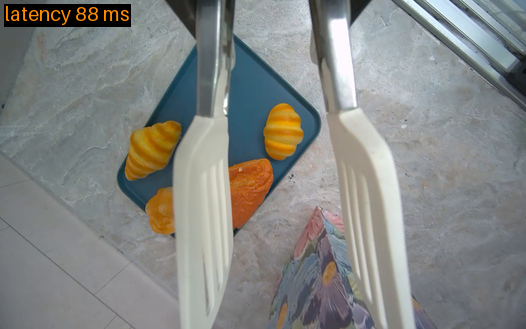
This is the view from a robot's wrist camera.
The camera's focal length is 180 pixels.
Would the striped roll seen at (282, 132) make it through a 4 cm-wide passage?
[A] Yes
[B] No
[B] No

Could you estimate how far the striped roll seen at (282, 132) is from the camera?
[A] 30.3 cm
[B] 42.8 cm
[A] 30.3 cm

